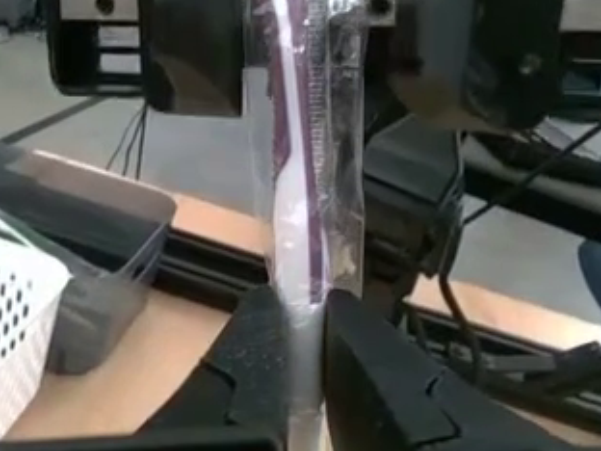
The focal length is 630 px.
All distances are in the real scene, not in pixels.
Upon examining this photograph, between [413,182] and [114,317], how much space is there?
0.725 ft

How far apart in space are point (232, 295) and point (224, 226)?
5.11 inches

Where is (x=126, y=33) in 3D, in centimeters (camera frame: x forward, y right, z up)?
(19.4, -5.6, 6.2)

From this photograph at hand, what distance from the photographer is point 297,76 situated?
0.098m

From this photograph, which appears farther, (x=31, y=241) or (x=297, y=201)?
(x=31, y=241)

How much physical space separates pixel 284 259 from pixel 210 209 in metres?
0.552

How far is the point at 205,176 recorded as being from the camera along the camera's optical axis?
2758 mm

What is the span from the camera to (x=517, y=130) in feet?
0.541

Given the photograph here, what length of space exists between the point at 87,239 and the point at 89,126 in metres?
2.839

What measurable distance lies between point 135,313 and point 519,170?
1.850 feet

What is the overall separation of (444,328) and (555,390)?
0.297ft

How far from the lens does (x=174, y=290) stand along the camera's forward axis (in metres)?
0.502

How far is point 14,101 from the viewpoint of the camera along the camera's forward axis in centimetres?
313.7

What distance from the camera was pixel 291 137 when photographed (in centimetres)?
9.9

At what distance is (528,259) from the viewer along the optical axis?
2580mm

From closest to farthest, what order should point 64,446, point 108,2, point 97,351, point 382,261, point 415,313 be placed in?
1. point 64,446
2. point 108,2
3. point 97,351
4. point 382,261
5. point 415,313

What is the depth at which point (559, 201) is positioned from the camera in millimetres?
821

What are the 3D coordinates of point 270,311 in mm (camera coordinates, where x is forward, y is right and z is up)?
(94, -5, -13)

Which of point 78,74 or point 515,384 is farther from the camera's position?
point 515,384

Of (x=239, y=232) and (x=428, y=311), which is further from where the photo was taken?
(x=239, y=232)

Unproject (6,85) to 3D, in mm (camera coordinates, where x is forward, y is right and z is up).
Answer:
(3309, -1637, 777)

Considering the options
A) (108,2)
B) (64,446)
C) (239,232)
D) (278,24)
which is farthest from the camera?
(239,232)

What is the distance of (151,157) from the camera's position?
2826 millimetres
